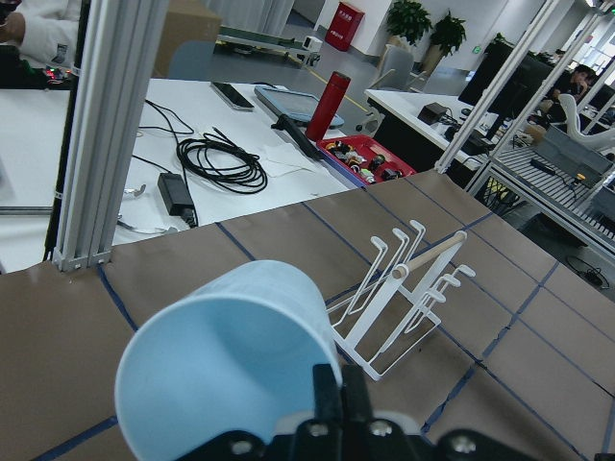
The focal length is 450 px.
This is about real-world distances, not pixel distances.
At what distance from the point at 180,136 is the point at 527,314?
933 mm

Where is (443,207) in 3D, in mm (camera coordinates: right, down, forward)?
(385, -71, 1286)

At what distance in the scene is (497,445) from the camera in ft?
0.347

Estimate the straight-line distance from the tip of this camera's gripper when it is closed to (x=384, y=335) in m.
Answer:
0.611

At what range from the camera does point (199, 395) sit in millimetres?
184

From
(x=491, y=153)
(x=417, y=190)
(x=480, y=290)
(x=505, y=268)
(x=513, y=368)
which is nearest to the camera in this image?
(x=513, y=368)

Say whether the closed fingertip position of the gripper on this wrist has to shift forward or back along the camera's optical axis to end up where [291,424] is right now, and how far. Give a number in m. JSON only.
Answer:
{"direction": "back", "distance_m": 0.032}

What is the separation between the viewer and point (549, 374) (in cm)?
86.0

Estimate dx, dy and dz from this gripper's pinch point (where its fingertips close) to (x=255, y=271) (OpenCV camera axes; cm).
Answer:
(-3.6, -4.1, 3.3)

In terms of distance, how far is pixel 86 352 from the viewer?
51.4 centimetres

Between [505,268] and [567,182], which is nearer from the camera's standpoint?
[505,268]

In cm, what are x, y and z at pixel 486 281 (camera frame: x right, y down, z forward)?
(41.5, 11.6, 104.6)

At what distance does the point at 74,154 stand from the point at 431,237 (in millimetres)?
841

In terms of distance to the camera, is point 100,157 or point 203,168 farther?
point 203,168

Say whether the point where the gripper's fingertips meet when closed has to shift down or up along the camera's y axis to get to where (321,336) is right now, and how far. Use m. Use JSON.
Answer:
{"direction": "up", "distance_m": 0.022}

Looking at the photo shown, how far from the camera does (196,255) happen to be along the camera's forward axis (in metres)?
0.712

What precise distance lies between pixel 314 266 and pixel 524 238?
83.8 cm

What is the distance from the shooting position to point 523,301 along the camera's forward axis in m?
1.048

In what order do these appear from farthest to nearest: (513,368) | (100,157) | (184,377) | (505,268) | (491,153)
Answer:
(491,153) > (505,268) > (513,368) > (100,157) > (184,377)

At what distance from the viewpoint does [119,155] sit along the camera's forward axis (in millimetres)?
516

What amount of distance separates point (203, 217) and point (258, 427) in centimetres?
77.3

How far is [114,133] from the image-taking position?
1.613 ft

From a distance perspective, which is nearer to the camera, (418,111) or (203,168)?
(203,168)

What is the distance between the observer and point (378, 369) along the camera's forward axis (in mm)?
686

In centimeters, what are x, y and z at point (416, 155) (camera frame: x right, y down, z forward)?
(51.9, -37.7, 217.0)

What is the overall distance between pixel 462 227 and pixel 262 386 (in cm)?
112.2
